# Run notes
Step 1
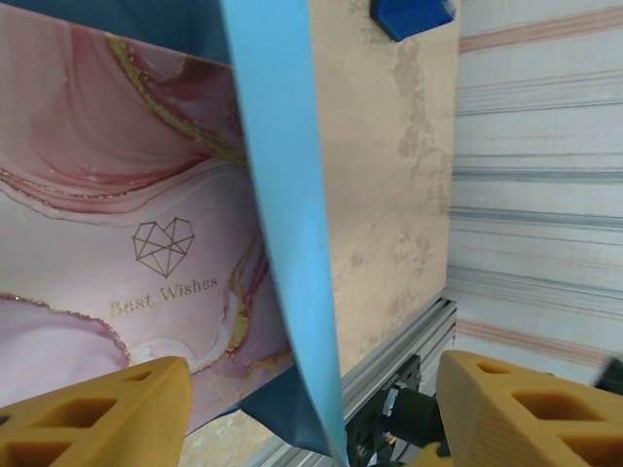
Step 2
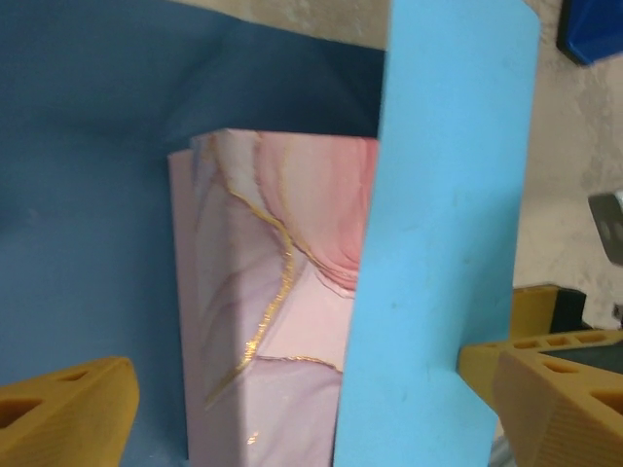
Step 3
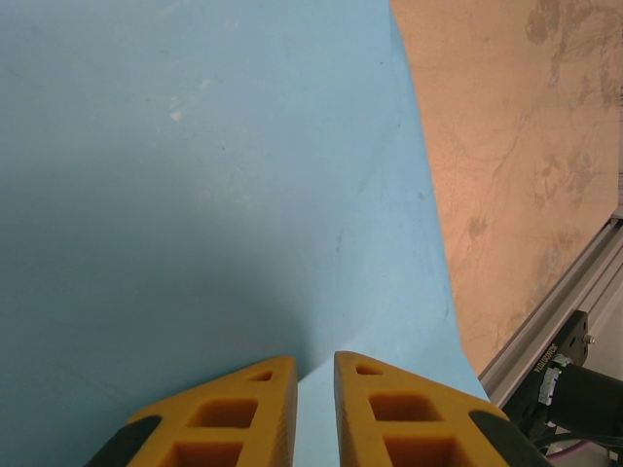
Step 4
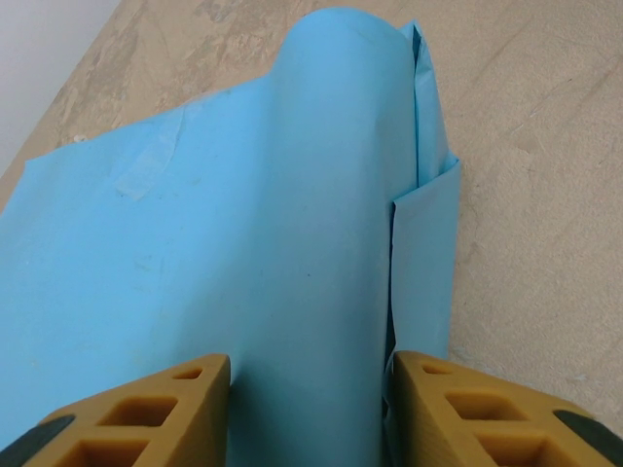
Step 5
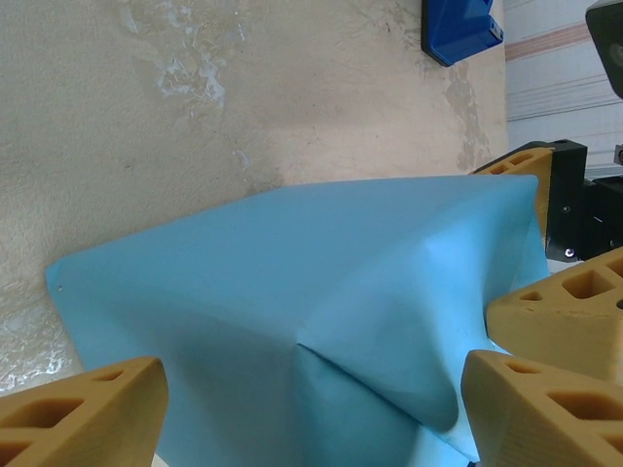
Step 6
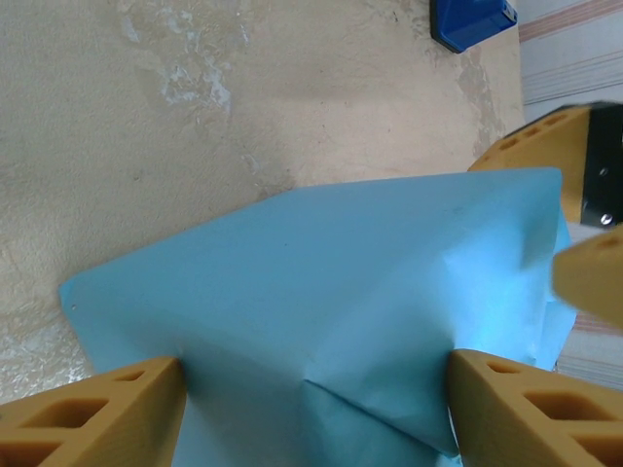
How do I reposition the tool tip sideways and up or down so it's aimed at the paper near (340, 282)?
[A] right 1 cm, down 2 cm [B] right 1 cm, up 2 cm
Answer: [B]
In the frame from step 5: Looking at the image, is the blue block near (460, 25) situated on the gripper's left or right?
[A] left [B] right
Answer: [B]
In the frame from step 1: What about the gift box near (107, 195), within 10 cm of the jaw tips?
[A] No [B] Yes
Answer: [B]
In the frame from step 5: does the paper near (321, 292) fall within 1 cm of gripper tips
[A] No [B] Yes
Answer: [A]
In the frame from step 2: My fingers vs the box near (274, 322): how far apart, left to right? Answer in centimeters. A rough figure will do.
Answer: left 1 cm
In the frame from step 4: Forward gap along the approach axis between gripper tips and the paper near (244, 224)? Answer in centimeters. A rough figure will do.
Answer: 3 cm
